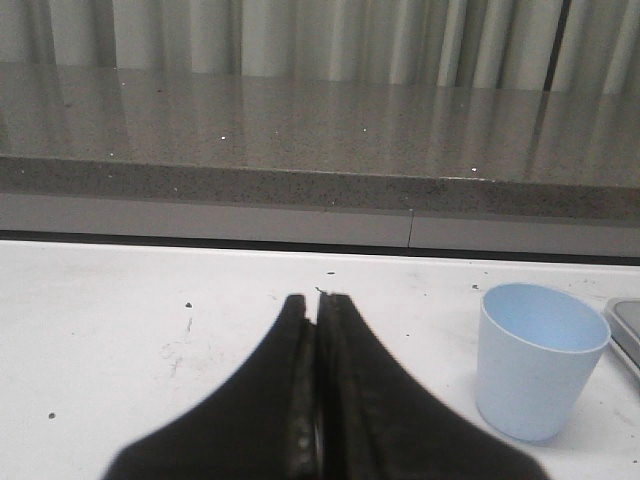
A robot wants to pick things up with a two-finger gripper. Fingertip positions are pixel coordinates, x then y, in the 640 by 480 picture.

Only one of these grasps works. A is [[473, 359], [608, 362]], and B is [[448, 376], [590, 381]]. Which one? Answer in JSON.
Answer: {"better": "A", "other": "finger_hits_object"}

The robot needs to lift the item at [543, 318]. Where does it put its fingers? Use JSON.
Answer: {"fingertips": [[465, 325], [610, 374]]}

